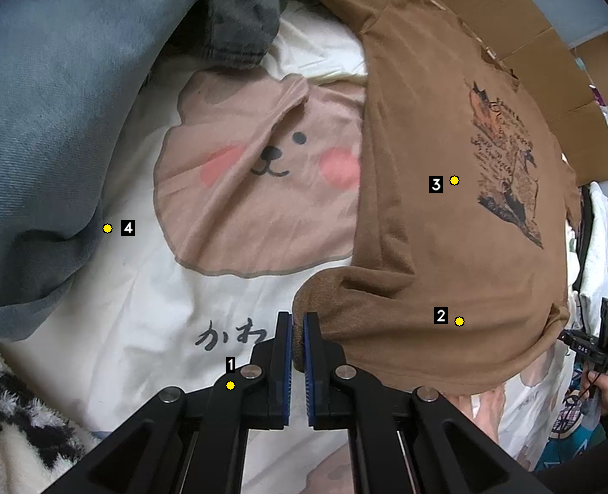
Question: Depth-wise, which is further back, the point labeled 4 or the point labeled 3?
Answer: The point labeled 3, I'd say.

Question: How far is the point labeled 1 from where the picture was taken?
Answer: Approximately 2.7 inches.

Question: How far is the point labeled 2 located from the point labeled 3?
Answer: 5.5 inches or so.

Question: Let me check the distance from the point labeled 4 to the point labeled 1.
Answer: They're about 5.2 inches apart.

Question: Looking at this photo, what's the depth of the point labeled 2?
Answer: About 8.0 inches from the camera.

